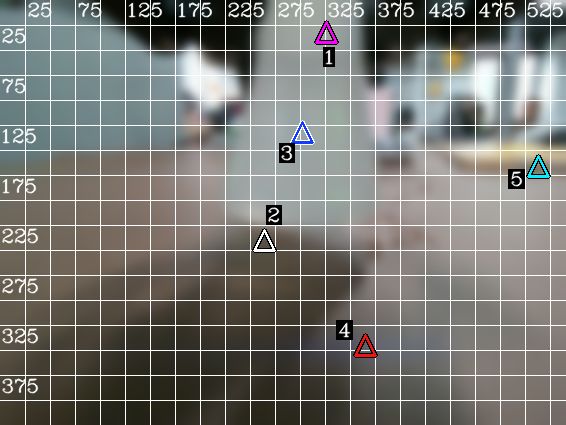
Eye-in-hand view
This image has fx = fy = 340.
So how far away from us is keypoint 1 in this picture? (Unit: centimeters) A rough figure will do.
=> 11
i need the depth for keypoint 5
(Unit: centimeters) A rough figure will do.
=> 44
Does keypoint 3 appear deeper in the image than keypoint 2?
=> nope
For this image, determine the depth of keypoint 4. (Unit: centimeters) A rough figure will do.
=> 9
